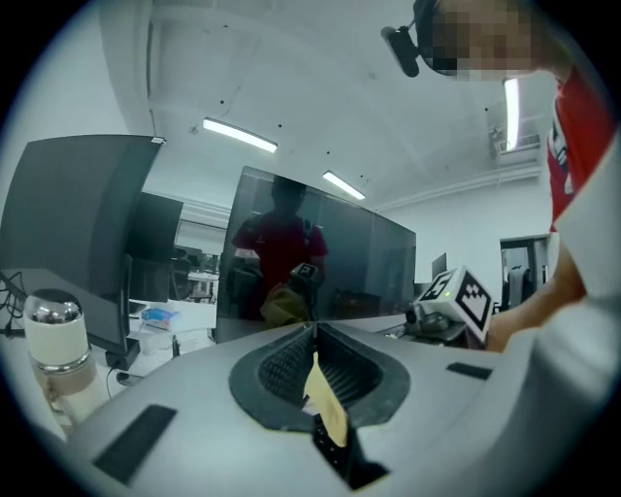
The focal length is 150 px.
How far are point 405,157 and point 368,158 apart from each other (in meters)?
0.781

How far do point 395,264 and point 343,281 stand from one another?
22.8cm

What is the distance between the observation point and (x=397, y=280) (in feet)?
1.487

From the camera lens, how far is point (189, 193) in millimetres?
2443

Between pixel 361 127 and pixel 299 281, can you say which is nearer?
pixel 299 281

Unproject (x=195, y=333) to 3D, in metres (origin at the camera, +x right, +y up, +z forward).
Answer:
(-0.443, -0.318, 0.424)

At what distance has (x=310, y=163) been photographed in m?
2.998

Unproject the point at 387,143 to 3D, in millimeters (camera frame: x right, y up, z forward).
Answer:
(1418, 2016, 2222)

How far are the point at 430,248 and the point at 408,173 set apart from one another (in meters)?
1.805

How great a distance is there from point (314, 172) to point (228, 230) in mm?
3515

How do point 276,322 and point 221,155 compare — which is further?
point 221,155

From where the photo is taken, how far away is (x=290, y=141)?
2.453 m

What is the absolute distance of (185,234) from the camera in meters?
2.589

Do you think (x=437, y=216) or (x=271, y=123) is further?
(x=437, y=216)

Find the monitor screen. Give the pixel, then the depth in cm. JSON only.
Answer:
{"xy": [319, 257], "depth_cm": 31.7}

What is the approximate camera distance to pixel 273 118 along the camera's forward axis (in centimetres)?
198.1

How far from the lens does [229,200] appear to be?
2.966 metres

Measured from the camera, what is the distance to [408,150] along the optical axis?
226.1 cm
